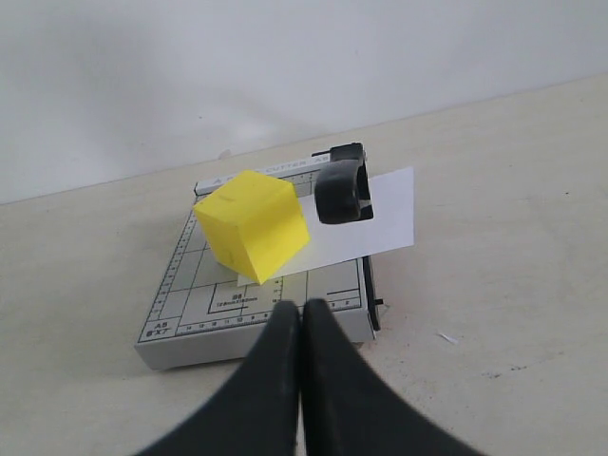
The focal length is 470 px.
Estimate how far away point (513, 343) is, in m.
0.32
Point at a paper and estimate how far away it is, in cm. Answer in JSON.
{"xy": [334, 244], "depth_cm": 38.8}
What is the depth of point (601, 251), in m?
0.36
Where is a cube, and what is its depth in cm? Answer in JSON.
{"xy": [252, 220], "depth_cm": 35.0}
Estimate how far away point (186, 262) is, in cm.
42.4
